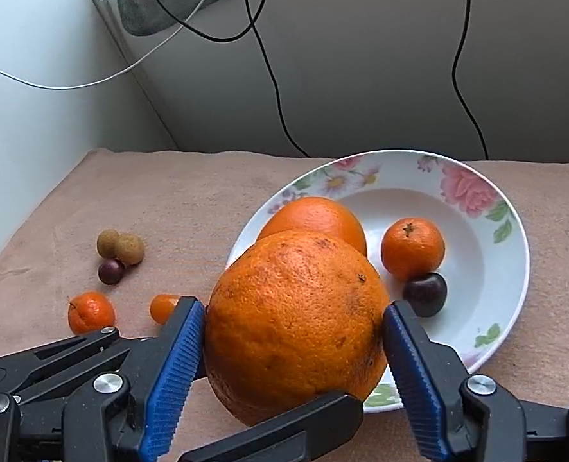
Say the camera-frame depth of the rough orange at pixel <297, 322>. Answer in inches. Its depth is about 4.1 inches.
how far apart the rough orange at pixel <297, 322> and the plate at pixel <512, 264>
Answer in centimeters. Roughly 13.9 centimeters in a straight line.
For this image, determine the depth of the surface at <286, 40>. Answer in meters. It's about 0.411 meters away.
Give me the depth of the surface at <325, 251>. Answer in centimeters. It's roughly 12.0 centimeters from the lens.
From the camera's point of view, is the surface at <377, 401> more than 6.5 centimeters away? Yep.
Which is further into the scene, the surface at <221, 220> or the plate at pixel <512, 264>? That's the surface at <221, 220>.
